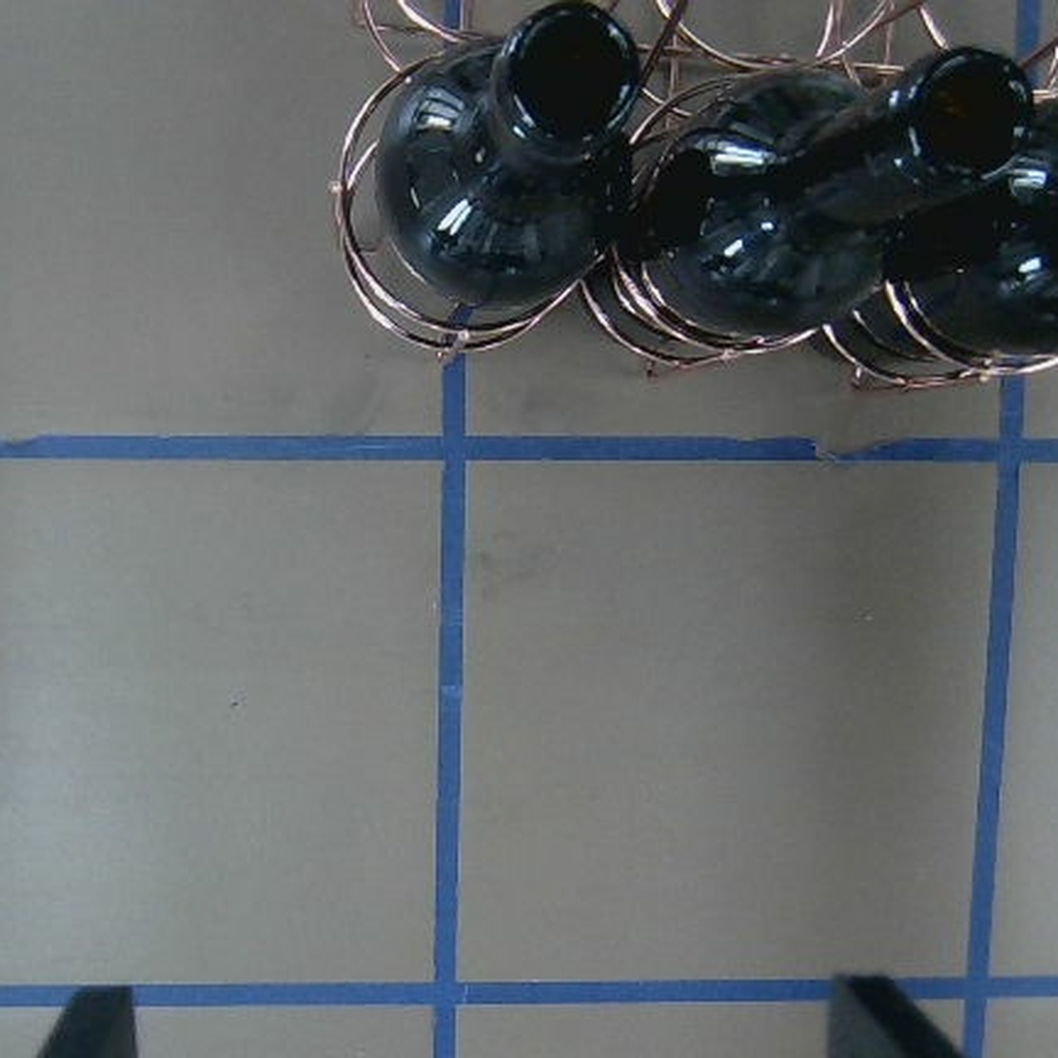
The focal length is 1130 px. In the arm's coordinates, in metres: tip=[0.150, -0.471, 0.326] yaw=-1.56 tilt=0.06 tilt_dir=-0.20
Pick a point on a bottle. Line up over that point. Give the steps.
Bottle: at (473, 182)
Spot straight below the gripper: (412, 697)
Error right in the image ≈ 0.014 m
Error up in the image ≈ 0.160 m
Image right, in the arm's axes = (cos(yaw), sin(yaw)) = (cos(-1.56), sin(-1.56)) = (0.011, -1.000)
Image up, in the arm's axes = (-sin(yaw), cos(yaw)) = (1.000, 0.011)
Move = error right × image right + error up × image up = 0.014 × (0.011, -1.000) + 0.160 × (1.000, 0.011) = (0.160, -0.012) m
New position = tip + move = (0.150, -0.471) + (0.160, -0.012) = (0.310, -0.483) m
Distance to move = √(0.160² + (-0.012)²) = 0.160 m
Lined up already (within 0.02 m)? 0.160 ≥ 0.02, so no
